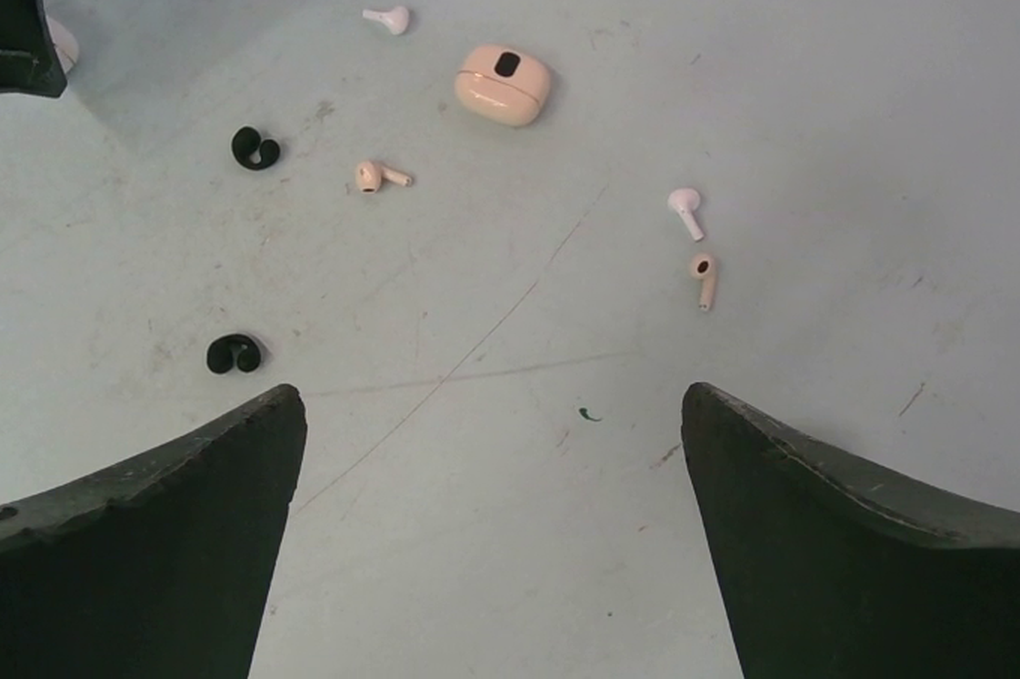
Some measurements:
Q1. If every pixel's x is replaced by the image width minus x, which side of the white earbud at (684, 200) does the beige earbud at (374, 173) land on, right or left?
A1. Right

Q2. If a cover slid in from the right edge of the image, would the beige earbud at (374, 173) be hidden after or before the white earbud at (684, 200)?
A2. After

